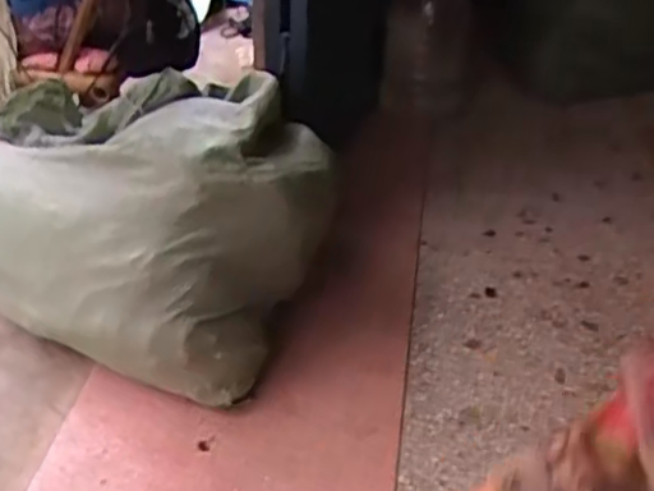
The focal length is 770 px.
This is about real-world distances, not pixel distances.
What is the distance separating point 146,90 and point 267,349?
46.8 cm

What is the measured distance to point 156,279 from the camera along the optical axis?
1105 mm

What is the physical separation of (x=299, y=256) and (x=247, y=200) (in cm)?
24.4

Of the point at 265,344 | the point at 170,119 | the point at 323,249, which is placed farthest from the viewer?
the point at 323,249

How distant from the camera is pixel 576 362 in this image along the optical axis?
4.378ft

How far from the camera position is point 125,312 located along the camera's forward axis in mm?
1099

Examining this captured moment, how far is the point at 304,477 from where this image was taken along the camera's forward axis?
1.103m

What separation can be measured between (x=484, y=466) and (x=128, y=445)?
528 mm

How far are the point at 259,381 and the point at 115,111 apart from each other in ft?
1.654

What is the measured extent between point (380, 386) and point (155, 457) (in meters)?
0.363

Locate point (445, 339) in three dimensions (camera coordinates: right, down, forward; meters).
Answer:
(0.208, 0.165, 1.355)

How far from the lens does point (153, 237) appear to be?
1092 millimetres

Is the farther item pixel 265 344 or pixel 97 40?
pixel 97 40

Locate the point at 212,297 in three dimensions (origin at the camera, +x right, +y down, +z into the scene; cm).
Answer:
(-17.2, 7.8, 115.9)

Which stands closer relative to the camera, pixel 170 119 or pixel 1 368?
pixel 170 119

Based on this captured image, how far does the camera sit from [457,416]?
1.218 metres

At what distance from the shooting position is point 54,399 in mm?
1257

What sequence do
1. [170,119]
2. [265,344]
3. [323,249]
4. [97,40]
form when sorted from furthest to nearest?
1. [97,40]
2. [323,249]
3. [265,344]
4. [170,119]

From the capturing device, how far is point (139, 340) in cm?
111.3

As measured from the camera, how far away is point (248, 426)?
1.171m

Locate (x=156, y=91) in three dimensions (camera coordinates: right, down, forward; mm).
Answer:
(-282, -254, 1272)

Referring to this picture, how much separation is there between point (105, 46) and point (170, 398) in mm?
811

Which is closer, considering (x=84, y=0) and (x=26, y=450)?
(x=26, y=450)
